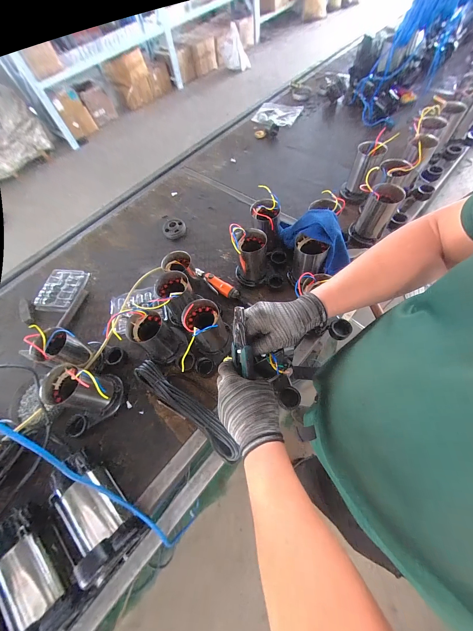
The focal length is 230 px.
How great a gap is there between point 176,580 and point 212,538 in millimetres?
198

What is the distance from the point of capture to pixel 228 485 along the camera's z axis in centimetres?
122.7

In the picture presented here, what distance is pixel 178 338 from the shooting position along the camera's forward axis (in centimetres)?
67.7

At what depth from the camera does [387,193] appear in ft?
2.332

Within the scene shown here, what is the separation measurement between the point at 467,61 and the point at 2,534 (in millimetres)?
2718

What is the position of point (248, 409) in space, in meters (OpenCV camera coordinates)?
(0.018, 0.140, 0.346)

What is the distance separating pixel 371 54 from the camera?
126.7 cm

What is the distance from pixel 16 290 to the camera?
89.8cm

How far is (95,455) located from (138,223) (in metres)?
0.875

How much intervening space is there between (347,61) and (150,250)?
5.710 ft

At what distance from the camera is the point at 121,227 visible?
39.78 inches

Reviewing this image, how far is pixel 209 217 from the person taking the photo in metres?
0.985

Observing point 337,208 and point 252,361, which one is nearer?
point 252,361

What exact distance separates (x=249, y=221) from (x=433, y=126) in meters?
0.711

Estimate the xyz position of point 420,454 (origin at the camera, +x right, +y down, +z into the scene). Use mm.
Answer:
(158, 119, 199)

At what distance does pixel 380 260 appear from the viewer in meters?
0.379

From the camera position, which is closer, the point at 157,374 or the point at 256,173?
the point at 157,374

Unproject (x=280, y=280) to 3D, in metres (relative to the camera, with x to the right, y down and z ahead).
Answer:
(0.148, -0.117, 0.772)

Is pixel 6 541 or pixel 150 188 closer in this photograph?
pixel 6 541

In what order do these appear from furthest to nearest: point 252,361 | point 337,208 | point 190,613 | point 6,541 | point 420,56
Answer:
1. point 420,56
2. point 190,613
3. point 337,208
4. point 6,541
5. point 252,361

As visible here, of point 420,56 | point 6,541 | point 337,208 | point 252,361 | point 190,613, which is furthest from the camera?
point 420,56

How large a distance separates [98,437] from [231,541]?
961mm

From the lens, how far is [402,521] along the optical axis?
0.209 m
